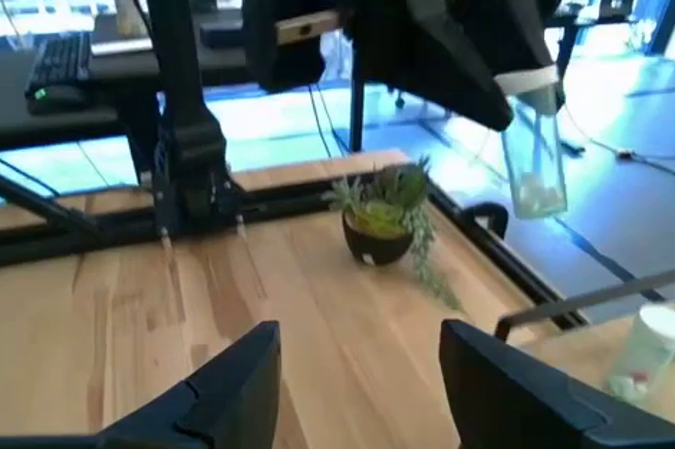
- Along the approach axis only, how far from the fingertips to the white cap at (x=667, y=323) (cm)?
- 12.8 cm.
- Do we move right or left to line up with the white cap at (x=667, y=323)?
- Right.
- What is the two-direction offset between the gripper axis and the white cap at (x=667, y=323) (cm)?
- Right: 17.6 cm, down: 6.6 cm.
